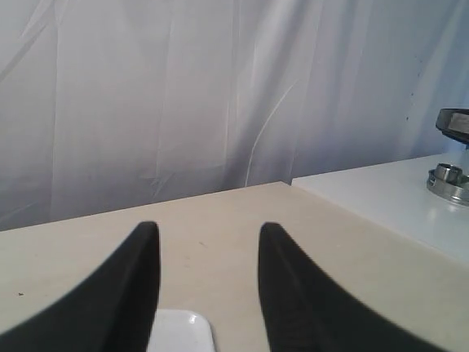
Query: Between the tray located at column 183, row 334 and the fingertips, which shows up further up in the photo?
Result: In the photo, the fingertips appear further up.
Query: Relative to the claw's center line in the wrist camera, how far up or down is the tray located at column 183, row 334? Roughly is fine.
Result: The TCP, moving up or down in the tool frame to center on the tray located at column 183, row 334, needs to go 27 centimetres down.
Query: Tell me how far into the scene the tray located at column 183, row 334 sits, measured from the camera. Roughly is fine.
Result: In this image, the depth of the tray located at column 183, row 334 is roughly 43 centimetres.
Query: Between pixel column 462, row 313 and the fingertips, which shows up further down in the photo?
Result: In the photo, pixel column 462, row 313 appears further down.
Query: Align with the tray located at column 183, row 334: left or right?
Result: In this image, the tray located at column 183, row 334 sits on the gripper's left.
